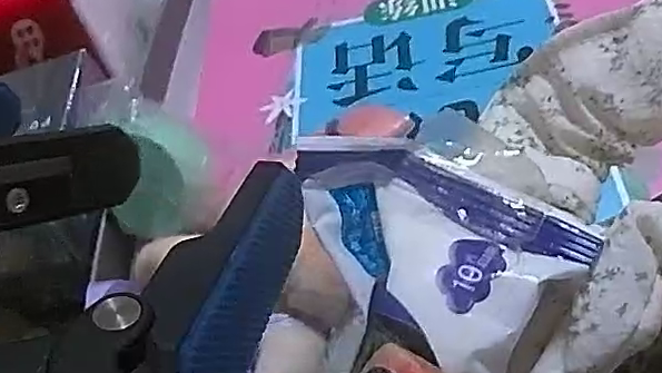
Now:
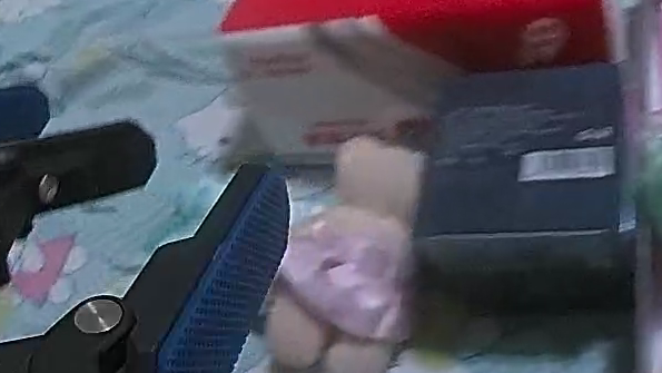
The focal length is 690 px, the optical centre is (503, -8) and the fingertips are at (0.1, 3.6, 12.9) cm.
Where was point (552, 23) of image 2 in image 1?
[30, 23]
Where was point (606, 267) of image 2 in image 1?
[73, 259]
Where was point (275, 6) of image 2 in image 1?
out of view
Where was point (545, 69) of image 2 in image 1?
[23, 70]
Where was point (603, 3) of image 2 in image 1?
out of view
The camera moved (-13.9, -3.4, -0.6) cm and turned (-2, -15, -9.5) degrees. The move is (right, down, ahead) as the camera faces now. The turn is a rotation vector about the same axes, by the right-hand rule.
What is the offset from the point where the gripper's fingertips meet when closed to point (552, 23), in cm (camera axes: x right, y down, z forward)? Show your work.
Same point in image 1: (30, 23)
Lens distortion: too large to triangulate
Depth by eye ~ 27.0 cm
Right of the camera = (x - centre x) * depth / focal length = (552 - 503) * 27.0 / 690 = 1.9 cm
Down from the camera = (y - centre y) * depth / focal length = (23 - (-8)) * 27.0 / 690 = 1.2 cm
From the fingertips = (right, down, depth) - fingertips = (1.9, 1.2, 27.0) - (0.1, 3.6, 12.9) = (1.8, -2.4, 14.1) cm
Between the fingers? no
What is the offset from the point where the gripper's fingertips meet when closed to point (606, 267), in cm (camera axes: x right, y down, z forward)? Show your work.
Same point in image 1: (73, 259)
Lens distortion: too large to triangulate
Depth by eye ~ 22.4 cm
Right of the camera ~ 3.6 cm
Down from the camera ~ 9.6 cm
From the fingertips = (right, down, depth) - fingertips = (3.6, 9.6, 22.4) - (0.1, 3.6, 12.9) = (3.5, 6.0, 9.5) cm
Between the fingers? no
